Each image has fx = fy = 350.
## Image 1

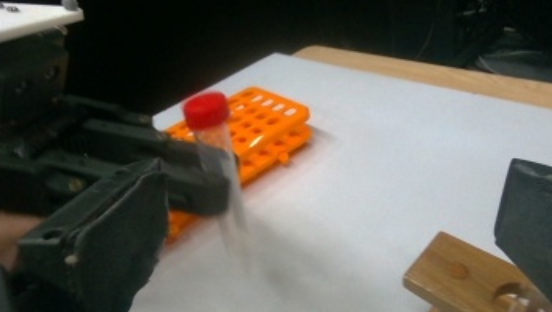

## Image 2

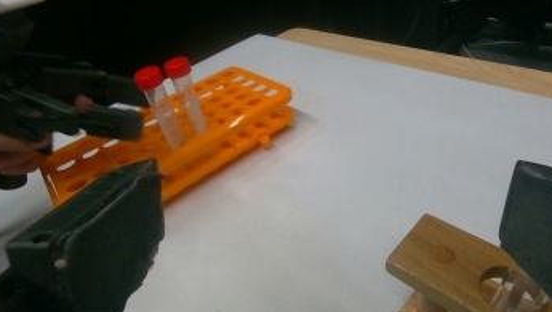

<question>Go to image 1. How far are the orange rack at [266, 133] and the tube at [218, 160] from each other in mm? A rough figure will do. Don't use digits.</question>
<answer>one hundred ninety-nine millimetres</answer>
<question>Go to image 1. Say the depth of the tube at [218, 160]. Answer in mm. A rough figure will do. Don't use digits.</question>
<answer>one hundred sixty-nine millimetres</answer>
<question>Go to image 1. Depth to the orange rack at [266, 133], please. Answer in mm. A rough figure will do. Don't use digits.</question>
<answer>three hundred sixty-six millimetres</answer>
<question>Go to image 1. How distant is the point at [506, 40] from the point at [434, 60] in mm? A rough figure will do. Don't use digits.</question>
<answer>six hundred forty-four millimetres</answer>
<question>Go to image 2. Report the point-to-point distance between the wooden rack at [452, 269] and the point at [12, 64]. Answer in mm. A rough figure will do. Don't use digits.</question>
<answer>three hundred twenty-nine millimetres</answer>
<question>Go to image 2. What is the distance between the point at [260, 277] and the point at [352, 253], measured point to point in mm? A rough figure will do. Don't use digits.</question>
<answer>seventy-one millimetres</answer>
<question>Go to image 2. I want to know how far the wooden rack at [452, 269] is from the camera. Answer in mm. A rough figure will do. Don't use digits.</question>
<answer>one hundred forty-one millimetres</answer>
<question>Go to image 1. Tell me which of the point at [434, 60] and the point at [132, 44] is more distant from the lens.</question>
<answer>the point at [434, 60]</answer>
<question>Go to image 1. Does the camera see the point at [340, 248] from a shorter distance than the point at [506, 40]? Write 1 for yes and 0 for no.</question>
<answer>1</answer>
